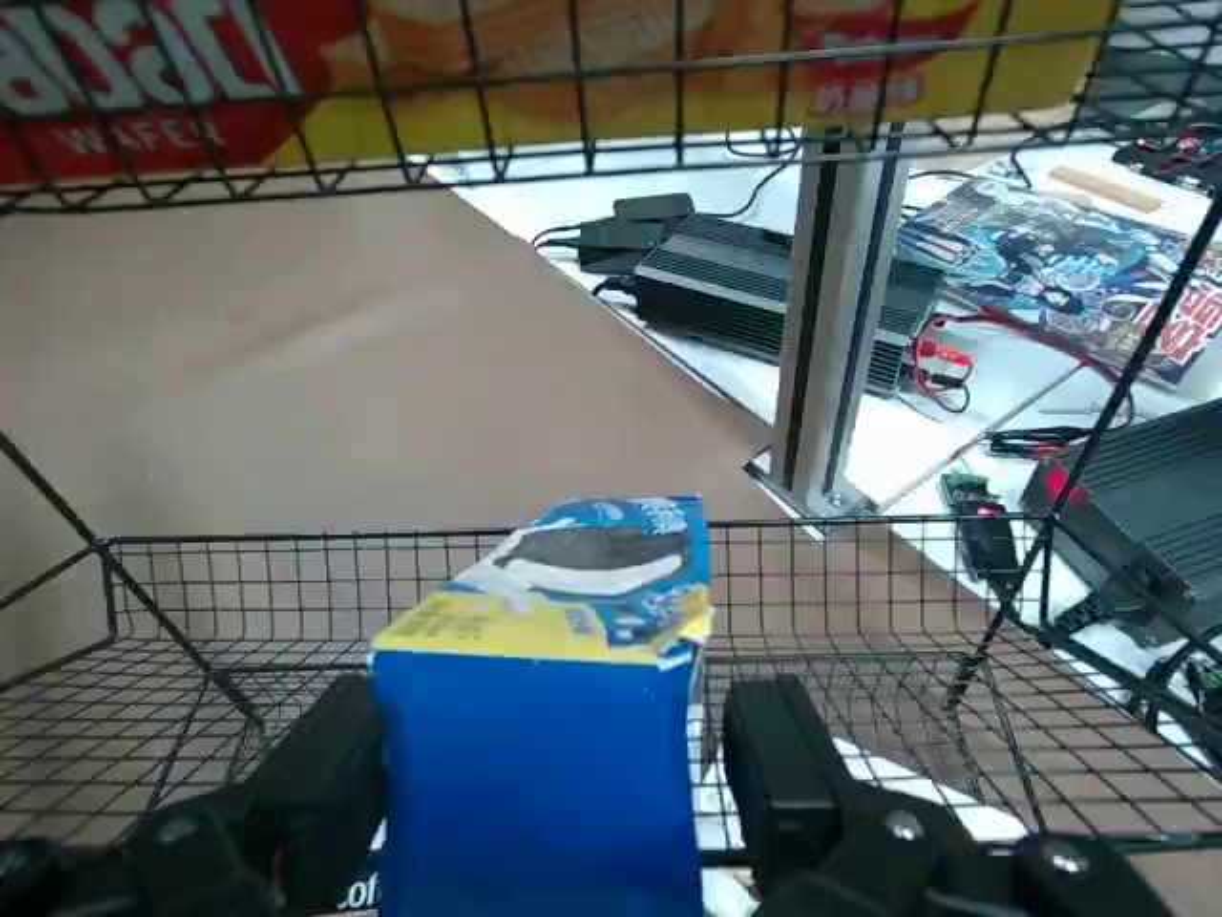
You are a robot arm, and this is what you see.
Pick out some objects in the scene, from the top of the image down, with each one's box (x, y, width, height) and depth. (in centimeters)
- red yellow wafer package: [0, 0, 1113, 185], 9.9 cm
- comic poster: [897, 178, 325, 208], 66.8 cm
- black power supply: [613, 193, 82, 32], 80.9 cm
- black power supply: [632, 214, 311, 183], 64.0 cm
- black power supply: [575, 218, 89, 57], 76.7 cm
- black power supply: [1022, 399, 200, 247], 43.0 cm
- black wire basket: [0, 518, 1222, 347], 40.7 cm

